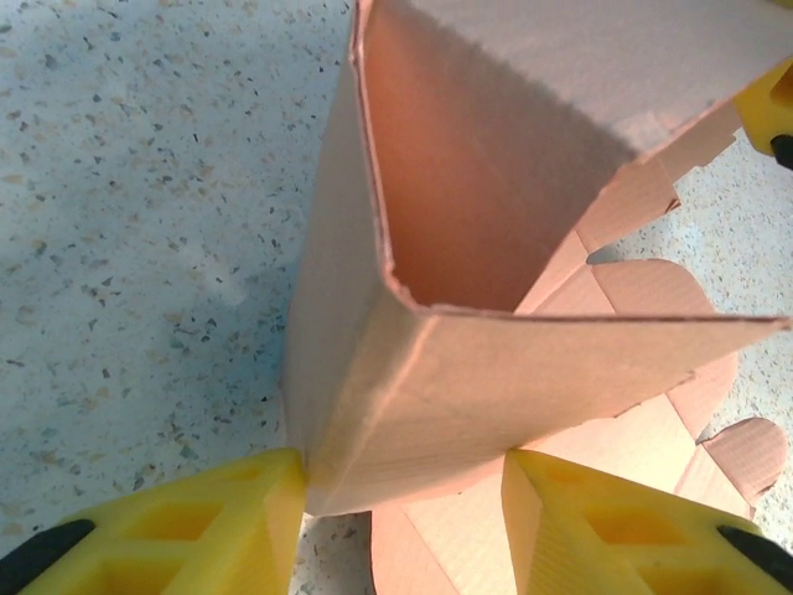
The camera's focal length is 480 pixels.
| the paper box located at (497, 127) from gripper fingertips | 6.6 cm |
